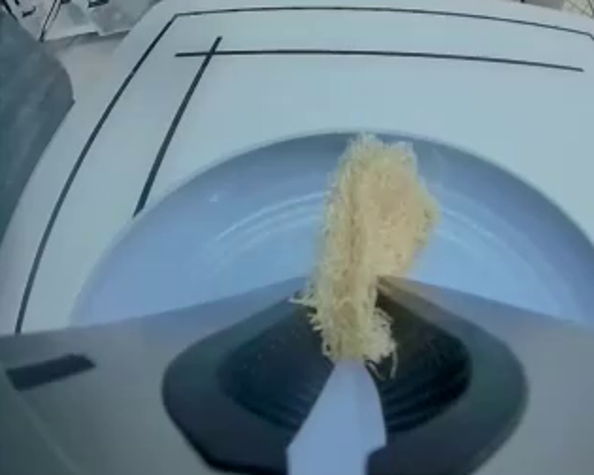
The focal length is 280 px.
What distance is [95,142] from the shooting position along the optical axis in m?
0.206

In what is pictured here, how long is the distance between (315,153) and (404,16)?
0.204 metres

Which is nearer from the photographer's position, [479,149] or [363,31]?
[479,149]

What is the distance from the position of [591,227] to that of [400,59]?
189 millimetres

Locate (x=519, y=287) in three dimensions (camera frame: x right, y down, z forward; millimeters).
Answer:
(104, 32, 118)

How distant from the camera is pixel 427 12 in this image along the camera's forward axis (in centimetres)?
20.3

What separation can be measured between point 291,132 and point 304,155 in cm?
5.1

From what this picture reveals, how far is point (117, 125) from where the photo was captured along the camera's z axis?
0.208 meters

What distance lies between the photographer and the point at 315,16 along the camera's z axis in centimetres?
22.0

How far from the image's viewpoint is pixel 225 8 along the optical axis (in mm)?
244

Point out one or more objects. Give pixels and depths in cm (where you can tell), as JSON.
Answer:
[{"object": "sponge", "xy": [366, 236]}, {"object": "plate", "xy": [523, 223], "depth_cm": 11.2}]

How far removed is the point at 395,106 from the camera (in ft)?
0.572

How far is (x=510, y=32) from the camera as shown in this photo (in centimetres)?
18.1

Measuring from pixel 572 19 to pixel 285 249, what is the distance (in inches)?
16.39

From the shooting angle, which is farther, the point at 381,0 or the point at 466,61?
the point at 381,0

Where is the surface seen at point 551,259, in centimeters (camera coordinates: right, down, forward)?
(11.6, 1.9, 10.7)

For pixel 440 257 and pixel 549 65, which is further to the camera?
pixel 549 65

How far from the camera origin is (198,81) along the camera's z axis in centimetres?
21.0
